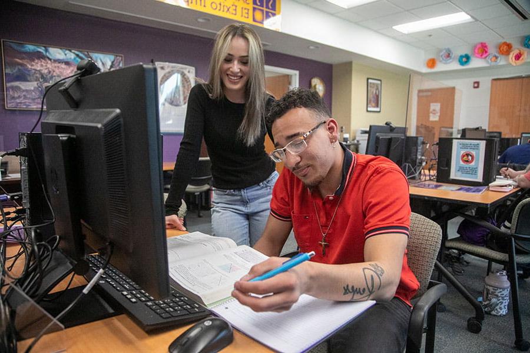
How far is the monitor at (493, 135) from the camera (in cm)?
480.9
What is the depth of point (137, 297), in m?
0.737
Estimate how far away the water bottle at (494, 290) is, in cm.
227.9
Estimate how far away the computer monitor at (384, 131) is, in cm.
267.6
